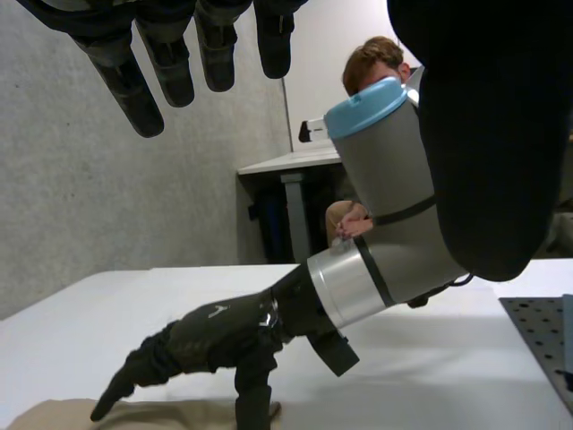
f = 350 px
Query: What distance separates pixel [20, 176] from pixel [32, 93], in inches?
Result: 7.7 in.
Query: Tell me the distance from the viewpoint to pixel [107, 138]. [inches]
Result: 39.3 in.
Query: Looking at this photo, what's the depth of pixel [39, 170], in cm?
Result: 79.6 cm.
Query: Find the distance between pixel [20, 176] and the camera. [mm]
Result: 754 mm.
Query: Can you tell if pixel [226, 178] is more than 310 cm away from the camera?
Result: No.
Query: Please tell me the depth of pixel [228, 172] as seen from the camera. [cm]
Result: 174.6 cm.
